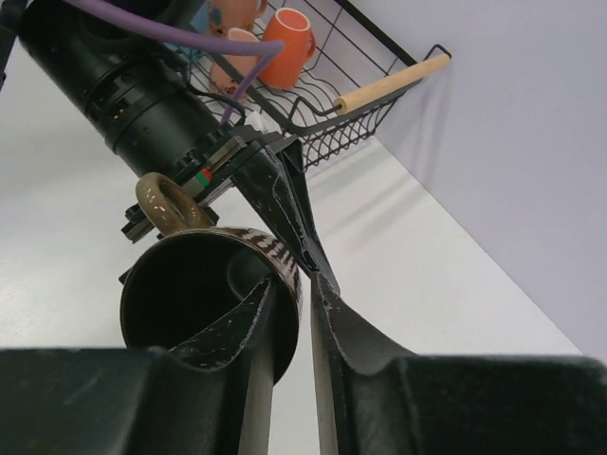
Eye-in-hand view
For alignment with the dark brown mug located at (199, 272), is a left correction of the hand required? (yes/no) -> yes
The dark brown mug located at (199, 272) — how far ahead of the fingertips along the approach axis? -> about 18 millimeters
